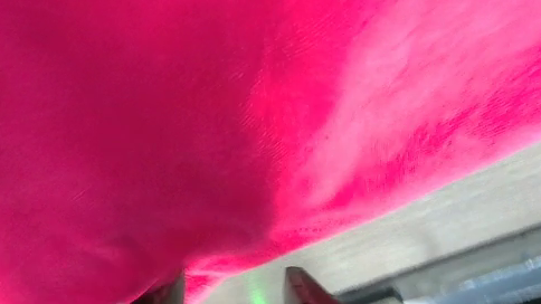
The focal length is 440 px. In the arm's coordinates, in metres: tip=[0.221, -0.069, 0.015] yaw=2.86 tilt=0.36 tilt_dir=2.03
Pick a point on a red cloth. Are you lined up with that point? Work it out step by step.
Red cloth: at (117, 116)
Where the gripper would land: (234, 262)
Error right in the picture ~ -0.019 m
Error up in the picture ~ 0.078 m
Picture right, in the arm's axes = (cos(yaw), sin(yaw)) = (cos(2.86), sin(2.86)) = (-0.961, 0.278)
Picture up, in the arm's axes = (-sin(yaw), cos(yaw)) = (-0.278, -0.961)
Move = error right * picture right + error up * picture up = -0.019 * (-0.961, 0.278) + 0.078 * (-0.278, -0.961) = (-0.003, -0.080) m
Goal = tip + move = (0.221, -0.069) + (-0.003, -0.080) = (0.218, -0.149) m
Distance to move = sqrt((-0.003)**2 + (-0.080)**2) = 0.080 m
Lined up (within 0.02 m)? 0.080 >= 0.02, so no
